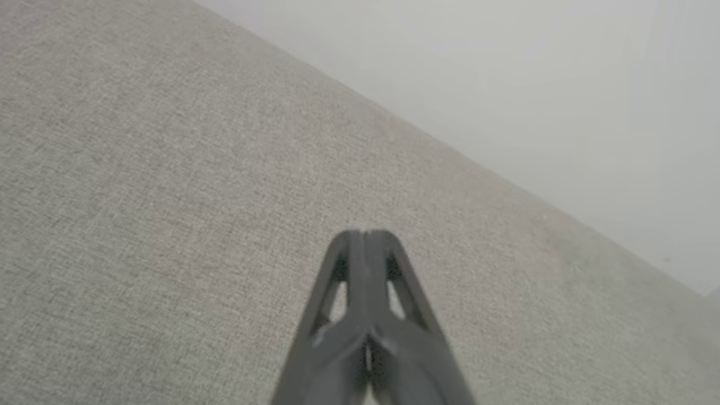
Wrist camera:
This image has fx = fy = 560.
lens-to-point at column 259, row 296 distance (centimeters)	25.1
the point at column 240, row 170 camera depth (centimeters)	30.5
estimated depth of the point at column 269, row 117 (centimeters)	36.0
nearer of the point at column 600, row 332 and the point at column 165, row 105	point at column 165, row 105
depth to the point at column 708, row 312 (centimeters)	52.4
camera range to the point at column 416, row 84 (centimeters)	64.8
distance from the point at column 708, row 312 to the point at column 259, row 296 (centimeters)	46.2
